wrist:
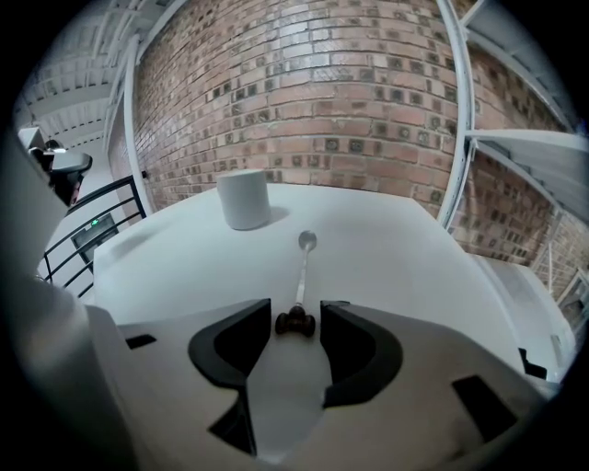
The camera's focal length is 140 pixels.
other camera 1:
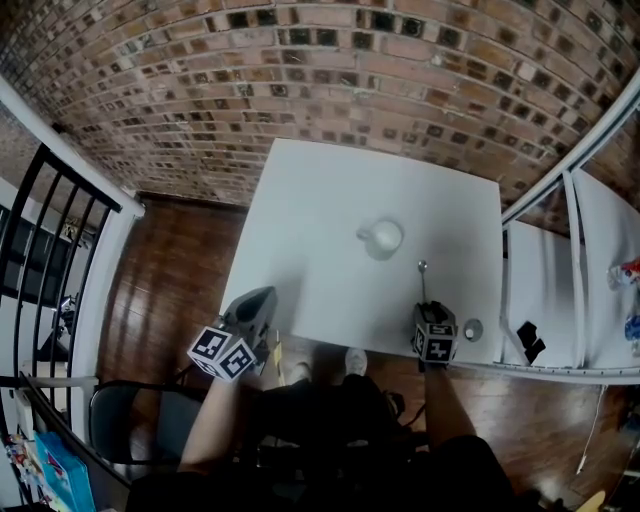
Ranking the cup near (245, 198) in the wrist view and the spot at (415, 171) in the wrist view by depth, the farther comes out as the spot at (415, 171) in the wrist view.
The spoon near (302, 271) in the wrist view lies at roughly 15.6 centimeters from the camera.
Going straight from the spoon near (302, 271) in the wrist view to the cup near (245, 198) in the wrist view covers 13.9 centimeters.
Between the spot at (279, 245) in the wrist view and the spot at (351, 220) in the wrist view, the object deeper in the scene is the spot at (351, 220) in the wrist view.
